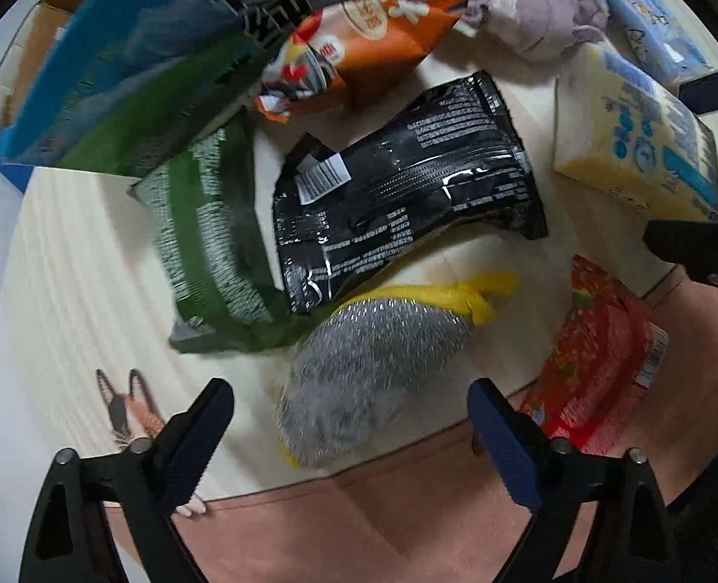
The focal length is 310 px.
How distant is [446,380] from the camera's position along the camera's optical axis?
14.0cm

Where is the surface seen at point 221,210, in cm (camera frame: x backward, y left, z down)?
(-12.3, 5.9, -3.5)

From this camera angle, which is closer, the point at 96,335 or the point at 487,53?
the point at 487,53

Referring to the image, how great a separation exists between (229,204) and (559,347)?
16.6cm

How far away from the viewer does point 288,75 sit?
0.300 feet

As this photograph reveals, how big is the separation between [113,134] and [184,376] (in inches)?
5.76

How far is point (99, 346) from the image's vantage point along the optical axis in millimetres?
189

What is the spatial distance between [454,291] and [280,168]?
10.0 cm

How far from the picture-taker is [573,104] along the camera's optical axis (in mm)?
108

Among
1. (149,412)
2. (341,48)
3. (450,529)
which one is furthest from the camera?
(149,412)

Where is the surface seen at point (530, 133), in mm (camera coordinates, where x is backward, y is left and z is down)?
(-117, -81, -74)

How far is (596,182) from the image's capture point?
0.112 m

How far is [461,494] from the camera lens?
143 mm

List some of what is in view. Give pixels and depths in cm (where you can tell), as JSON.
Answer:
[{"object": "green packet", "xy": [210, 249], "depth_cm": 12.1}, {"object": "black packet", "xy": [408, 193]}, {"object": "orange packet", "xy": [352, 57], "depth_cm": 8.8}, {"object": "printed cat", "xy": [130, 409], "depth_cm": 18.9}, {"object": "cream striped cloth", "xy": [70, 273]}, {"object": "red packet", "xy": [604, 354]}]

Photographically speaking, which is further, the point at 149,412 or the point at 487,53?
the point at 149,412

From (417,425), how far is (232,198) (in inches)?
5.58

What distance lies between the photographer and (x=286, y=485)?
0.543ft

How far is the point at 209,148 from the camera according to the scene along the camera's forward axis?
0.122 meters
